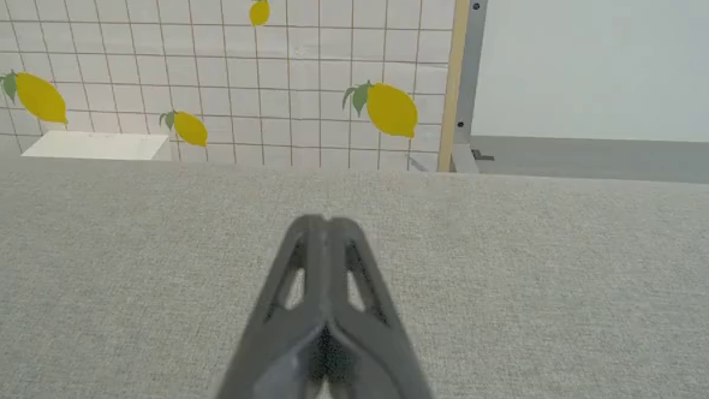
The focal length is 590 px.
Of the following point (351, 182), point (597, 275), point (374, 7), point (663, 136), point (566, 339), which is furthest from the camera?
point (663, 136)

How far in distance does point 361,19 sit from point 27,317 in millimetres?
690

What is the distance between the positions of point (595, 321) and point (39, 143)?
0.921 meters

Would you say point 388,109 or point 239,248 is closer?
point 239,248

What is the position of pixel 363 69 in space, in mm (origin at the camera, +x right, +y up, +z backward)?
(14, 200, -911)

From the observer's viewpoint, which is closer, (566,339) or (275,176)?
(566,339)

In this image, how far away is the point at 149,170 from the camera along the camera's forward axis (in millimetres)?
443

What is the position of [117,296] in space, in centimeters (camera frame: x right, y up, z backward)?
(-12.5, -5.2, -30.7)

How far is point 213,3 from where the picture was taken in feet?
2.851

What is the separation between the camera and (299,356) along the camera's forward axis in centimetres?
7.8

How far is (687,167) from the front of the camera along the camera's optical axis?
1167mm

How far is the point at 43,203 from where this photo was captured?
39.2 cm

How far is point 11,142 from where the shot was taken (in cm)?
98.5

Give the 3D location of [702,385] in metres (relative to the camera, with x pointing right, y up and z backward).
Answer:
(0.152, -0.081, -0.274)

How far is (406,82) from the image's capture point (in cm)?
91.8

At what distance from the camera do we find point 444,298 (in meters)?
0.315

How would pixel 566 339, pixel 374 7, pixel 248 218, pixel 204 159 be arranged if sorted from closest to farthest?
pixel 566 339, pixel 248 218, pixel 374 7, pixel 204 159

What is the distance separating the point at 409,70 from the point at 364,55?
71mm

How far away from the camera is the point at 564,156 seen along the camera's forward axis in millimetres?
1171

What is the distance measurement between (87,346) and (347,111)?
2.346 ft

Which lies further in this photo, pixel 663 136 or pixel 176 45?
pixel 663 136

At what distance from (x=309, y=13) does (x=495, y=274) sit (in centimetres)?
63.7
